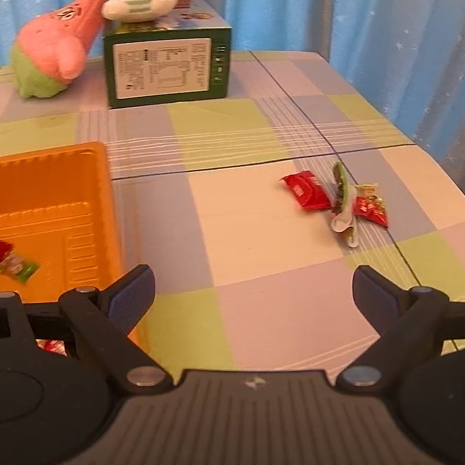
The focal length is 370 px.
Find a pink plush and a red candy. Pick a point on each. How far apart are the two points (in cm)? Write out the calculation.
Pink plush: at (51, 45), depth ~ 51.6 cm
Red candy: at (306, 188), depth ~ 44.4 cm
Offset in the image plane ~ 46.3 cm
Depth offset = 51.6 - 44.4 = 7.2 cm
Straight-line distance = sqrt(offset in the image plane**2 + depth offset**2) = sqrt(46.3**2 + 7.2**2) = 46.9 cm
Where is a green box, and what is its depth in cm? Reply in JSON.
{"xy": [177, 57], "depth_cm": 54.8}
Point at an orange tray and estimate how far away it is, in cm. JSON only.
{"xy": [48, 201], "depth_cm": 38.6}
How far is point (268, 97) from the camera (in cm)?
64.6
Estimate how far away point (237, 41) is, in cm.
91.7
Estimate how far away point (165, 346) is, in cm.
29.4
